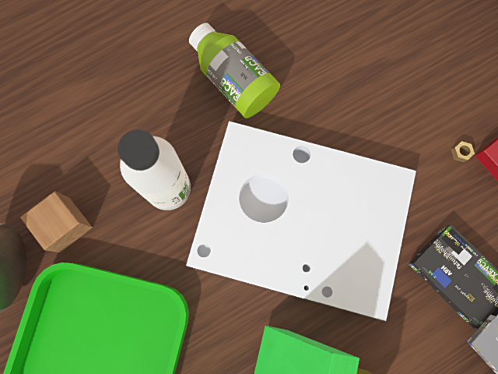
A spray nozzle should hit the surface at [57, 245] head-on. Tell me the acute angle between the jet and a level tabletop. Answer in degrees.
approx. 1°
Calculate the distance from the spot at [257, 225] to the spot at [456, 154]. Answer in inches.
approx. 9.4 inches
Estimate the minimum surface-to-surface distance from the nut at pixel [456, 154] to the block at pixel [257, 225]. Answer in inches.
approx. 2.2 inches
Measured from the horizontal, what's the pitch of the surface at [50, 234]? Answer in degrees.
approx. 0°
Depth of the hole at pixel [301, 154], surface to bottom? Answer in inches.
approx. 0.8 inches
